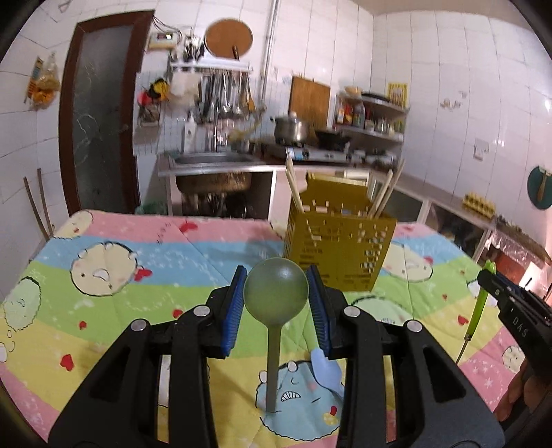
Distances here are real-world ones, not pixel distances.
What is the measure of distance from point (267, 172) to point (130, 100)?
1.09m

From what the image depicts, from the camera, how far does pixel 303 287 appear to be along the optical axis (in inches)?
4.18

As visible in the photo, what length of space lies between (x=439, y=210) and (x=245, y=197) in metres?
1.44

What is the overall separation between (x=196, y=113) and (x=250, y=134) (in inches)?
17.90

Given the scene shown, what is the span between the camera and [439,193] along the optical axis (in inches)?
51.83

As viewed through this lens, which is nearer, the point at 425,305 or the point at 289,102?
the point at 425,305

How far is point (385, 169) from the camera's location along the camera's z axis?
1.75 metres

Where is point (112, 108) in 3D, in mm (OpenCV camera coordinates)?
(-1111, -755, 980)

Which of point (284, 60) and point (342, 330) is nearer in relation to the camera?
point (342, 330)

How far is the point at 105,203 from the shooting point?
1.22 meters

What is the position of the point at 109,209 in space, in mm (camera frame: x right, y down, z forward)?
(-1268, -75, 1257)

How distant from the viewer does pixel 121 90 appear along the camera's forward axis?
95.2 cm

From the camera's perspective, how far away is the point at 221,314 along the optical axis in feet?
0.24

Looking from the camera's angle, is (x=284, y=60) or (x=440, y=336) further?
(x=284, y=60)

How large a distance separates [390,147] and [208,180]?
1.85 meters

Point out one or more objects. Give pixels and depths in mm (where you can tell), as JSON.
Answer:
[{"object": "cartoon cloth", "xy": [102, 275], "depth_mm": 251}, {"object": "yellow holder", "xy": [340, 251], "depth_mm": 286}, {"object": "sink", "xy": [211, 161]}, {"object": "green spoon", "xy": [276, 292], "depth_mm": 101}]

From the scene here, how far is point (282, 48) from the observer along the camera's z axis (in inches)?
52.88

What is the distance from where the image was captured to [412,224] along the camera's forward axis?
1.881 ft
